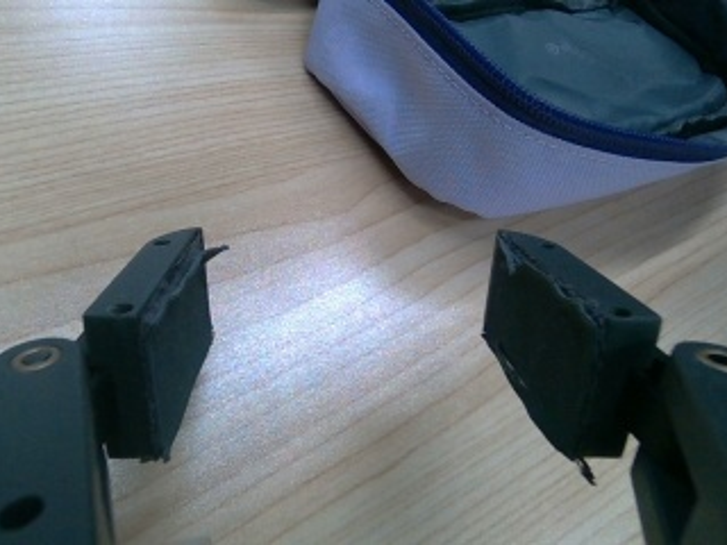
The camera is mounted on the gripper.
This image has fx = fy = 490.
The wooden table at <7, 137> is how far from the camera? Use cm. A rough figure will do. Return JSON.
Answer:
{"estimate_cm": 12}
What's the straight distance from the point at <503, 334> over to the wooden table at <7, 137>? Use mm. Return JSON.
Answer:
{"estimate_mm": 133}
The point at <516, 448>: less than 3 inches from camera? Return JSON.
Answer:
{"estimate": false}
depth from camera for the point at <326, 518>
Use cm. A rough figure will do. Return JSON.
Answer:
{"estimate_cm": 10}
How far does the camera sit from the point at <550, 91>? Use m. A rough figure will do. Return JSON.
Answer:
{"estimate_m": 0.21}
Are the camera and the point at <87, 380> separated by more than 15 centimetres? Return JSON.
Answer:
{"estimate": false}
